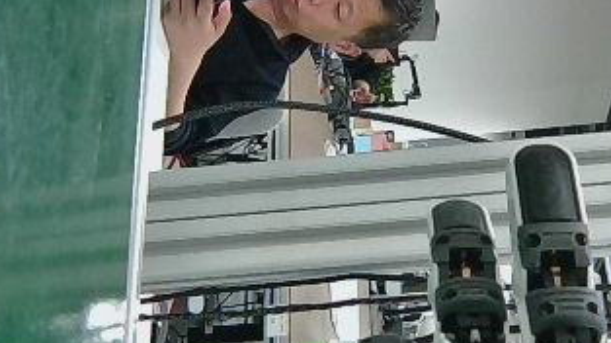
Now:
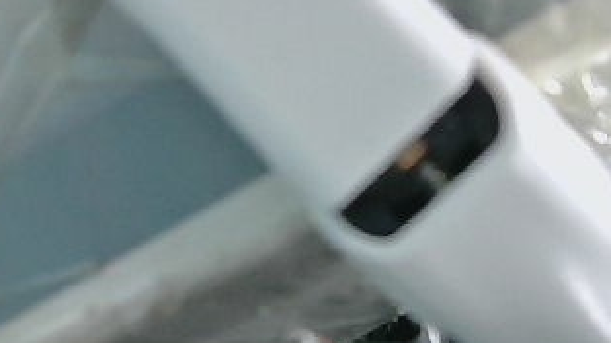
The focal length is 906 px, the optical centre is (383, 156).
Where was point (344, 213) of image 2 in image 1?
moved
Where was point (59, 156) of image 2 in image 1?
out of view
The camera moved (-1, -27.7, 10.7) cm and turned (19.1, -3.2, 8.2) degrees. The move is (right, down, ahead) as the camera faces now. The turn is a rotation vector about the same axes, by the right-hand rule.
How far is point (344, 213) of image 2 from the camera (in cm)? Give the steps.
Match in image 1: it moved, so can't triangulate
Depth ≈ 7.8 cm
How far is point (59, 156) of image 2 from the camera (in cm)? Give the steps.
Match in image 1: out of view, so can't triangulate
Depth ≈ 10.6 cm
